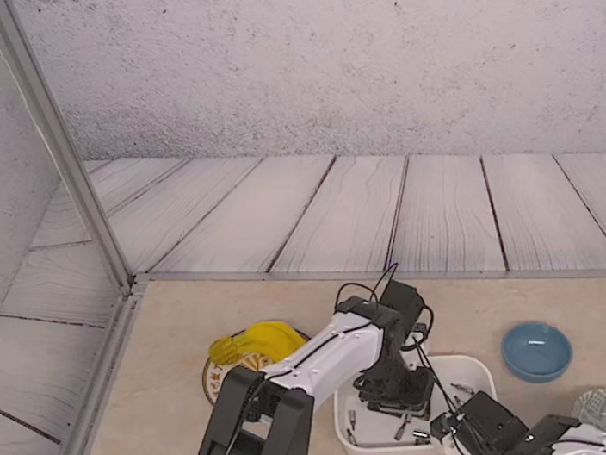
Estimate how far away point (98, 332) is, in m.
1.202
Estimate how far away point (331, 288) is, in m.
1.227
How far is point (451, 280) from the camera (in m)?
1.237
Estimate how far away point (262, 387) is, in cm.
63.9
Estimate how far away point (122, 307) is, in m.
1.250
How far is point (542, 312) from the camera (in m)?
1.182
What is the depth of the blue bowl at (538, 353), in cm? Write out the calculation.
Actual span: about 11.5 cm
Endpoints: (503, 353), (572, 353)
Span in the image = 572 - 503 = 69 px
Focal length: about 650 px
Depth = focal length * actual span / span in the image = 650 * 11.5 / 69 = 108.3 cm
